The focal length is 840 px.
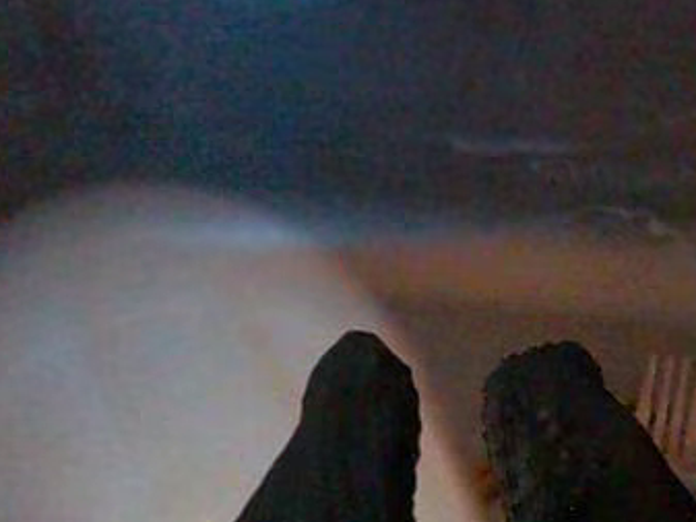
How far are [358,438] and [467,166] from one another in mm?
260

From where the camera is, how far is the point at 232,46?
0.30m

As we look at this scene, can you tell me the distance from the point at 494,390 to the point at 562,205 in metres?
0.26

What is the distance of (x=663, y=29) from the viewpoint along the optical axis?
28.1 cm

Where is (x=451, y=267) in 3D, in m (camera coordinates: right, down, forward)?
(0.042, 0.003, 0.342)

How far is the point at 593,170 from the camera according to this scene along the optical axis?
0.32 meters

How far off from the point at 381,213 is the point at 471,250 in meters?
0.04

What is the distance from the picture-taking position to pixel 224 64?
309 millimetres

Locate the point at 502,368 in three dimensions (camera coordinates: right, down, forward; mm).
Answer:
(18, 12, 94)

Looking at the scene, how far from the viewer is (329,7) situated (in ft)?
0.96

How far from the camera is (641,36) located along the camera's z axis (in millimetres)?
284

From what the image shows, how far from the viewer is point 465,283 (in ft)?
1.12

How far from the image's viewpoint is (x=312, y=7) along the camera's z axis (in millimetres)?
293

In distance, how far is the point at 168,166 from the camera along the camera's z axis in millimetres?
329

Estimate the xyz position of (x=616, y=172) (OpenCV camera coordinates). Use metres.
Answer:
(0.104, -0.035, 0.322)

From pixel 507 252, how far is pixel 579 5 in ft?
0.34

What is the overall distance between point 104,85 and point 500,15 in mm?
144
